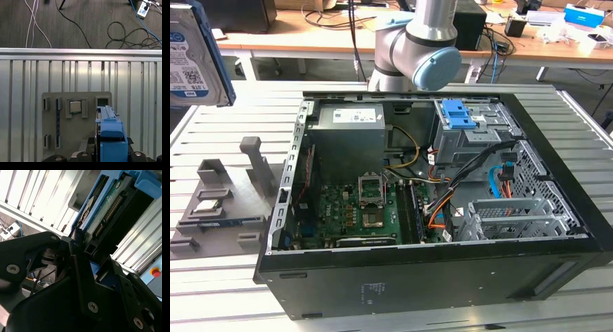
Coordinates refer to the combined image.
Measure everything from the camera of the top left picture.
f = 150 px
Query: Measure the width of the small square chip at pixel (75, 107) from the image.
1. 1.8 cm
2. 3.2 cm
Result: 2
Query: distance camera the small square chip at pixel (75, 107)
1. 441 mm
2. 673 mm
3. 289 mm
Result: 1
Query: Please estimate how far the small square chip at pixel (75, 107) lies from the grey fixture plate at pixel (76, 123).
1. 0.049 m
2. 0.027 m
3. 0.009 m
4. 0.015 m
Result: 1
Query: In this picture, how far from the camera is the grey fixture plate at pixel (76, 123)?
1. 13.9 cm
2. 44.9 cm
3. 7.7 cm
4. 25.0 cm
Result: 2
